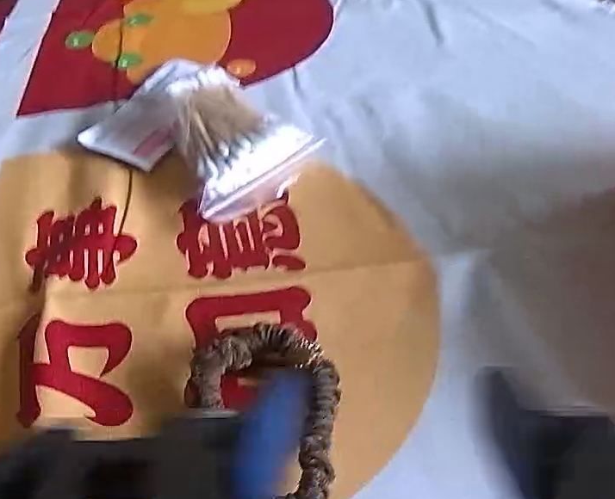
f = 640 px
Estimate the camera's range to the surface at <584, 460>. Answer in cm. About 8.1 centimetres from the camera.
Say which is nearer to the lens: the table at <482, 86> or the surface at <234, 452>. Looks like the surface at <234, 452>.
If you measured from the camera, would the surface at <197, 485> or the surface at <479, 455> be closer? That's the surface at <197, 485>.
